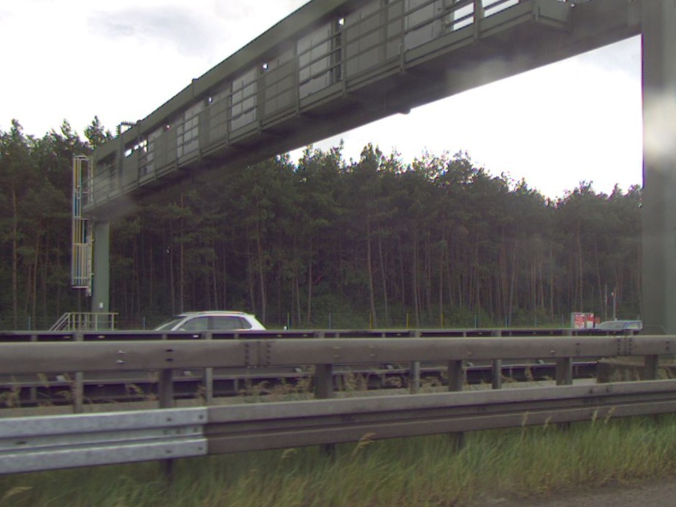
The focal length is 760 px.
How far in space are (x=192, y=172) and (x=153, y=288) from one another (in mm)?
36717

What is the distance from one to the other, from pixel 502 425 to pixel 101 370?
3.52m

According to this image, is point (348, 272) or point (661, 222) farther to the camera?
point (348, 272)

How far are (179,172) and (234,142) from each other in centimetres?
486

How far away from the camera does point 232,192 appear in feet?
181

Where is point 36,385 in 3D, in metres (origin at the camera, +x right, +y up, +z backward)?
(-1.92, -0.81, -4.65)

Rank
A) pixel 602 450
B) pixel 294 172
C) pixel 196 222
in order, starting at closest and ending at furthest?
pixel 602 450, pixel 196 222, pixel 294 172

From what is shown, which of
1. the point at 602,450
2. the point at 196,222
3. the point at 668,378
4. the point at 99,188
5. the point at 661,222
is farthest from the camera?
the point at 196,222

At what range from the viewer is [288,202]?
5361cm

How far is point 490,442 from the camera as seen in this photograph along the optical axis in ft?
20.3

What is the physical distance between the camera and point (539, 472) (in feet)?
19.6

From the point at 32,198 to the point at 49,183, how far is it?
138 centimetres

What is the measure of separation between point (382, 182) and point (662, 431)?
53.5 metres

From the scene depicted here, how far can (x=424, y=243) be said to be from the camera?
5933 cm

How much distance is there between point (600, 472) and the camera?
20.6 feet

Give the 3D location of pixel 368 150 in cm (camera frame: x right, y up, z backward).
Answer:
(224, 754, -5866)

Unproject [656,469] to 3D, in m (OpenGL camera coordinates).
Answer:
(2.72, -1.79, -6.63)

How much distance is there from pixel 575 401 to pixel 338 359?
2395 mm

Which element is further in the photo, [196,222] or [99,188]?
[196,222]

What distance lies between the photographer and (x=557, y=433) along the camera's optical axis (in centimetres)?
661

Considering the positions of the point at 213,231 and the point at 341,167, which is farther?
the point at 341,167

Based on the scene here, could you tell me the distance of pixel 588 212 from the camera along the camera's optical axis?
72235mm

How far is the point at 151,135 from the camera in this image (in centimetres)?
2388
